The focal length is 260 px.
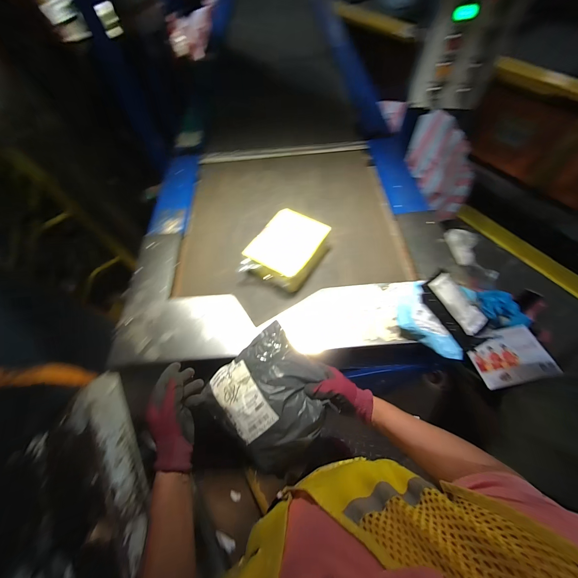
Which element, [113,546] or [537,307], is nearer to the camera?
[113,546]

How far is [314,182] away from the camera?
0.922 m

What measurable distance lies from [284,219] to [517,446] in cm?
120.5

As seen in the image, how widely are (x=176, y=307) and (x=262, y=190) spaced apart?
511 millimetres

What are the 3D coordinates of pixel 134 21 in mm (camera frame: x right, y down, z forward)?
(-994, -1715, 1678)

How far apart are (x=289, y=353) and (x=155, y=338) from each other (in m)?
0.345

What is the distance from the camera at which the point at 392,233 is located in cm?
74.3

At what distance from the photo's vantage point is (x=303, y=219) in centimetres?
69.8

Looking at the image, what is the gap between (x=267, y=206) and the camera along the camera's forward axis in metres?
0.874

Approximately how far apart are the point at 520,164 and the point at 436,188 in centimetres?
64.0

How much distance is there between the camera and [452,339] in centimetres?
53.6

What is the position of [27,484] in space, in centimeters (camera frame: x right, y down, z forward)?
(-59.2, 44.3, 59.2)

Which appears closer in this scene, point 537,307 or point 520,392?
point 520,392

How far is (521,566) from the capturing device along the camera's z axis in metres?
0.160

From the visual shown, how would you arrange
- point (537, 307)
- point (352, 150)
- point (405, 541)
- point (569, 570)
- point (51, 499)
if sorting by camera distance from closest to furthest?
point (569, 570) < point (405, 541) < point (51, 499) < point (352, 150) < point (537, 307)

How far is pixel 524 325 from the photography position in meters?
1.182

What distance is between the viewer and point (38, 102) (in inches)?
59.51

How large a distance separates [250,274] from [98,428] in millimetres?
469

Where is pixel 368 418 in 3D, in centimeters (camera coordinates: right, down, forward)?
(13.6, 22.0, 44.6)

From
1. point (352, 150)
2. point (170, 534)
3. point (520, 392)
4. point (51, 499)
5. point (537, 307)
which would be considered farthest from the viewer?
point (537, 307)

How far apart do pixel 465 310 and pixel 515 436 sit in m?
0.852

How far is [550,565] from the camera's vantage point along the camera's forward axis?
156 millimetres

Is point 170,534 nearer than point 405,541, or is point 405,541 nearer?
point 405,541
